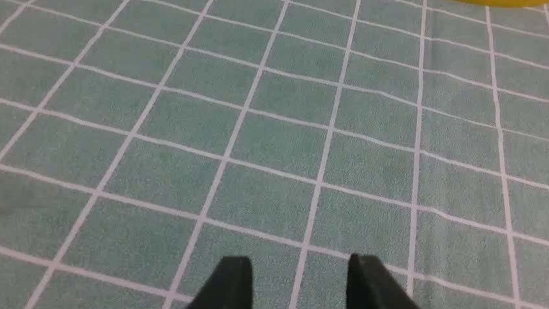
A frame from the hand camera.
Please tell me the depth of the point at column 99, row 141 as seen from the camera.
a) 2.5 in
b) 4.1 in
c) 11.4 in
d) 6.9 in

c

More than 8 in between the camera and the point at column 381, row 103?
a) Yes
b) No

a

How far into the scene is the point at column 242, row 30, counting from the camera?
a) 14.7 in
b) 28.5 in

a

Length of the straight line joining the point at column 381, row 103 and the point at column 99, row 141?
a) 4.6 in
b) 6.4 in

b

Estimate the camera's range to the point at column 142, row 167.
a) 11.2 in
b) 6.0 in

a

